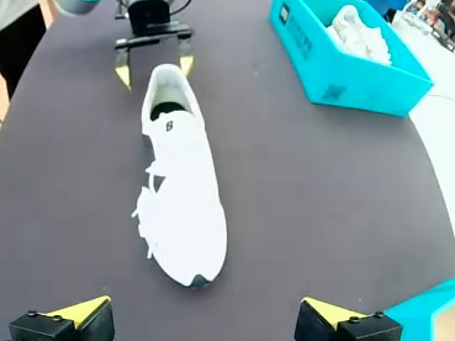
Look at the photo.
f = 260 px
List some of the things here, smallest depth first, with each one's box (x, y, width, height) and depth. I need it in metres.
- white sneaker: [132, 64, 95, 223], 0.290 m
- white cloth: [327, 5, 64, 59], 0.476 m

